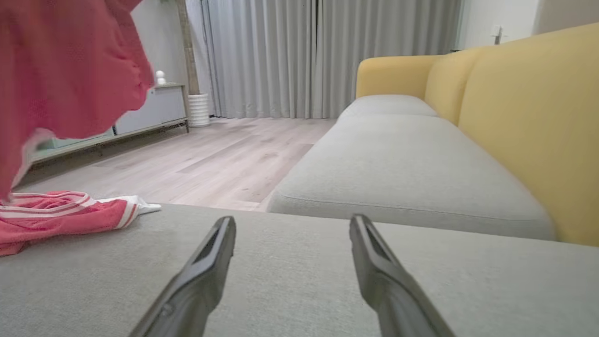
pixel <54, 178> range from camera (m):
1.767
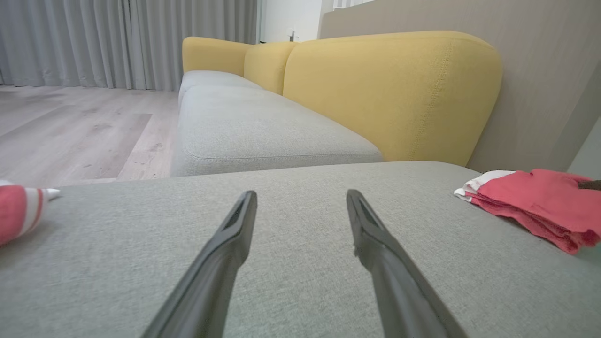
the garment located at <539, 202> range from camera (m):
0.282
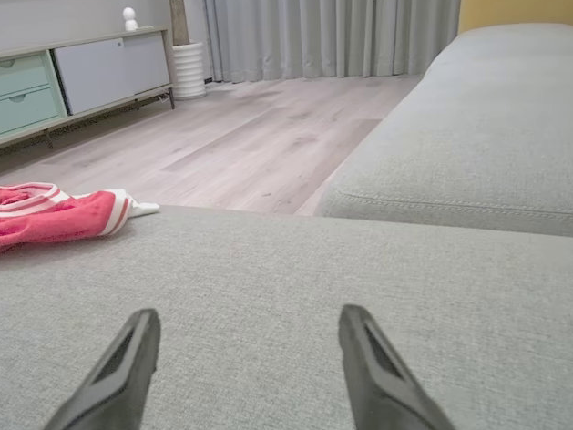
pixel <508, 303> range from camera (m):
0.278
